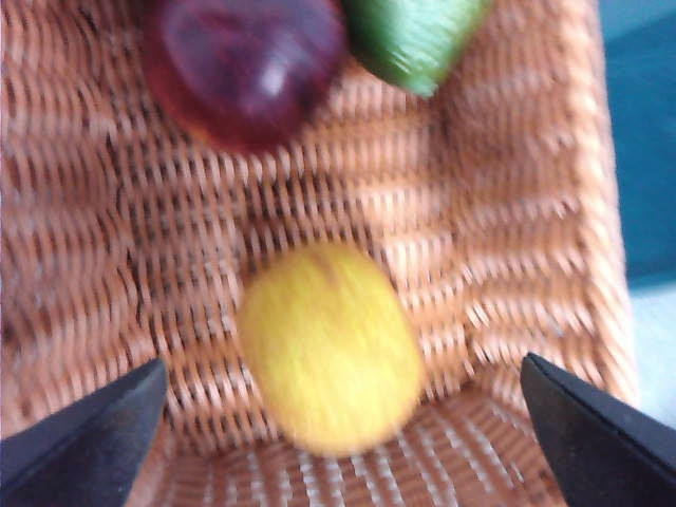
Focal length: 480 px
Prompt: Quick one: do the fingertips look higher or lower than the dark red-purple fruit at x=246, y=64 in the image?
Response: Lower.

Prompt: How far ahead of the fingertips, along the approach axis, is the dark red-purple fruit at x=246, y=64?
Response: Approximately 3.5cm.

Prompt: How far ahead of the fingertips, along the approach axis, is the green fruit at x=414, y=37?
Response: Approximately 6.0cm.

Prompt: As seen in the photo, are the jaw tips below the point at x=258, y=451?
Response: No.

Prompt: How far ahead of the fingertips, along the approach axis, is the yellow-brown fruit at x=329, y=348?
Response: Approximately 2.4cm.

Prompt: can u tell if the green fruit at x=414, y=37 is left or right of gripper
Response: right

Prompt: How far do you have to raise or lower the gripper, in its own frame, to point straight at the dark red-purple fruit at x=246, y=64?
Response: Up by 7.3cm.

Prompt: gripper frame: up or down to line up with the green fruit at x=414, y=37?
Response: Up.

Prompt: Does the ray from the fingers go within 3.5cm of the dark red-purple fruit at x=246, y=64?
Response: No

